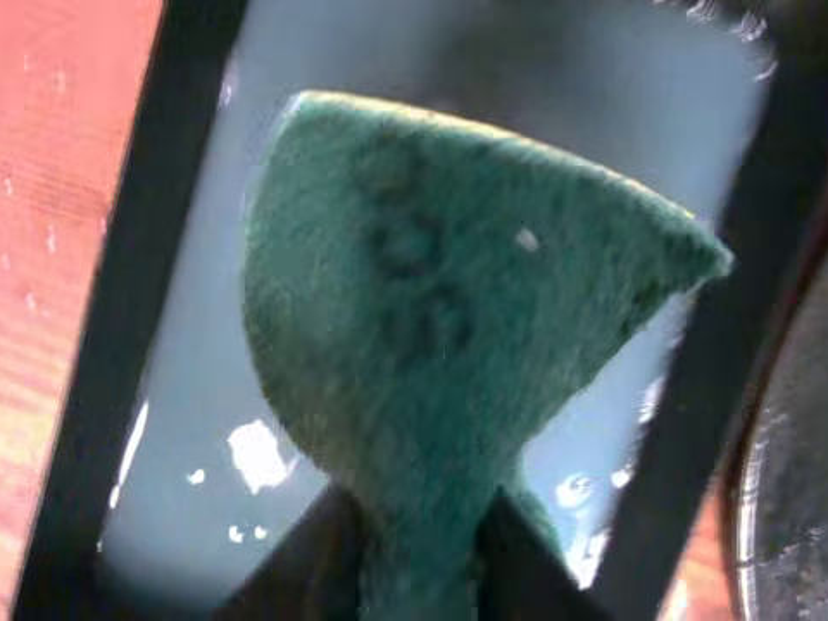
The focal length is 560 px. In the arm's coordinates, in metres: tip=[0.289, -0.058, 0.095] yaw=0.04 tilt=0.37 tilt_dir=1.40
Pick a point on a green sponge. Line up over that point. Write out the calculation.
Green sponge: pixel (466, 261)
Spot straight below the gripper: (407, 508)
Gap right in the picture ~ 0.009 m
Gap up in the picture ~ 0.043 m
Picture right, in the arm's axes = (cos(yaw), sin(yaw)) = (cos(0.04), sin(0.04)) = (0.999, 0.040)
Picture up, in the arm's axes = (-sin(yaw), cos(yaw)) = (-0.040, 0.999)
Move = gap right * picture right + gap up * picture up = 0.009 * (0.999, 0.040) + 0.043 * (-0.040, 0.999) = (0.007, 0.043) m
New position = tip + move = (0.289, -0.058) + (0.007, 0.043) = (0.296, -0.015) m
Length of the move = sqrt(0.007**2 + 0.043**2) = 0.044 m
Lined up to begin with (within 0.02 m)? 0.044 >= 0.02, so no
